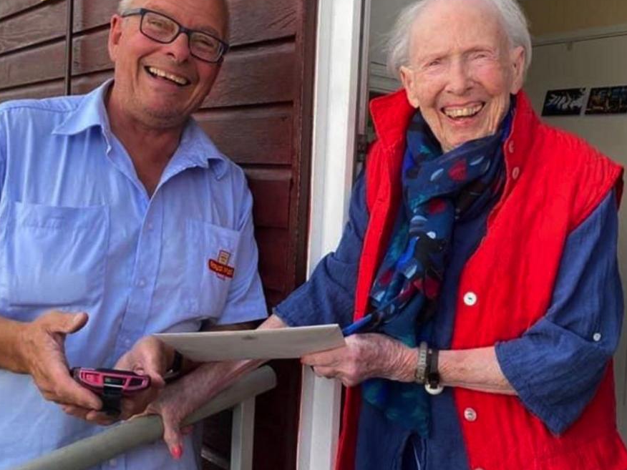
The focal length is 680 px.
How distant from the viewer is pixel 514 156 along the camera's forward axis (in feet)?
3.80

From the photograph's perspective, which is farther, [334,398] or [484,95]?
[334,398]

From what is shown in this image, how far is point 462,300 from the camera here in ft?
3.84

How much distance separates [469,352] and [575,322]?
179mm

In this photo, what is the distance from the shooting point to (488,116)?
4.02 ft

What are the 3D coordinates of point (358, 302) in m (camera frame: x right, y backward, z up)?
(0.09, -1.28, -0.13)

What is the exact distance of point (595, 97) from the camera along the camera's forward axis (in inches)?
144

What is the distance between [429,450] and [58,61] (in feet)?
7.30

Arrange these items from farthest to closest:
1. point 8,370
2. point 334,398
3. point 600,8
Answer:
1. point 600,8
2. point 334,398
3. point 8,370

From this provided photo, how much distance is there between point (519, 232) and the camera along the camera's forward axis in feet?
3.73

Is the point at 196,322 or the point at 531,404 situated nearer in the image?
the point at 531,404

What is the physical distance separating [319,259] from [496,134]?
58 cm

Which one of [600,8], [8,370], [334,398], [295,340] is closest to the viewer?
[295,340]

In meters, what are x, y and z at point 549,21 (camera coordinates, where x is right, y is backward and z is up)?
(1.33, -3.83, 1.21)

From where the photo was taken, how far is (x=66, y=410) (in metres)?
1.11

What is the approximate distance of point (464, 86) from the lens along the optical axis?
119 centimetres

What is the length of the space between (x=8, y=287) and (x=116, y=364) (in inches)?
9.2

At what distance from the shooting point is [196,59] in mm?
1383

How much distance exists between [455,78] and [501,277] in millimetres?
358

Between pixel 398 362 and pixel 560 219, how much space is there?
0.36 meters

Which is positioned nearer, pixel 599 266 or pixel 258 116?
pixel 599 266

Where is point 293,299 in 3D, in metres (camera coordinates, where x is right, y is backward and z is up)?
(-0.04, -1.40, -0.13)

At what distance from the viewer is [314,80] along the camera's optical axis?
1585mm
